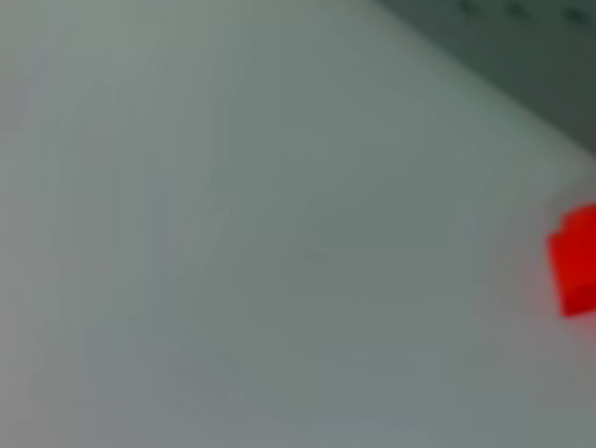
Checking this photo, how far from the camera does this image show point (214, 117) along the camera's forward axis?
260 millimetres

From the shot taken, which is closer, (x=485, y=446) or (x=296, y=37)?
(x=485, y=446)

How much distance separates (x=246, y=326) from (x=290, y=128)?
38 mm

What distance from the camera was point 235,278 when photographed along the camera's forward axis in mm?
249

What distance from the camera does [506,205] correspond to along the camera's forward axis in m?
0.242

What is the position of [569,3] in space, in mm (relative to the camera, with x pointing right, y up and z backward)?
(35, 28, -173)

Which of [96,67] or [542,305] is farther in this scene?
[96,67]

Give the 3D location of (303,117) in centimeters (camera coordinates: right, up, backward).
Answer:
(0.1, 2.0, -25.6)

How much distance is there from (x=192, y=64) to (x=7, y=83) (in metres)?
0.036

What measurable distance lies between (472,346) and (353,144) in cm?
4.4

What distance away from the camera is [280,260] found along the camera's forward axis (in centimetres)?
24.8

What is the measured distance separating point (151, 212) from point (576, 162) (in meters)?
0.078

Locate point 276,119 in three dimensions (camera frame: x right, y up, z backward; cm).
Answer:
(-0.4, 1.9, -25.7)

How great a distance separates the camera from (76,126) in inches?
10.47

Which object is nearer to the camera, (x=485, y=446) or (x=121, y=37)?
(x=485, y=446)

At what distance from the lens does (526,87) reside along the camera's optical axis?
0.221 meters

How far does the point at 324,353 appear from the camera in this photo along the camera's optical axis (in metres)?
0.241

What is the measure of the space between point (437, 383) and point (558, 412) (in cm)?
2.1

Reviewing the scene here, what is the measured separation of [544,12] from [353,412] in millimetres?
84

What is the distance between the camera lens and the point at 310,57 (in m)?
0.260

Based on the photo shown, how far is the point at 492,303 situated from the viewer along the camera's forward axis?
23.7 centimetres
